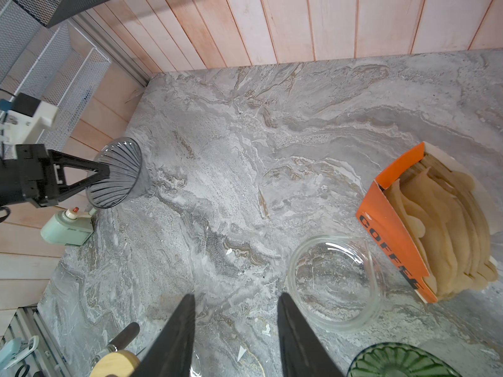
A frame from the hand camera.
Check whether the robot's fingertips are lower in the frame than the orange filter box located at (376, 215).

Yes.

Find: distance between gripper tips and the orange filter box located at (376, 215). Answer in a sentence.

From the end effector fingertips to the orange filter box it is 19 cm.

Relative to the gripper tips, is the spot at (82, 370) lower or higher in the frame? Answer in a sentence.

In the frame, the spot at (82, 370) appears lower than the gripper tips.

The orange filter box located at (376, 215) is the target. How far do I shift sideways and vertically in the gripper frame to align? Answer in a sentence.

To center the orange filter box located at (376, 215) on the tool axis, the gripper moves 15 cm right and 4 cm down.

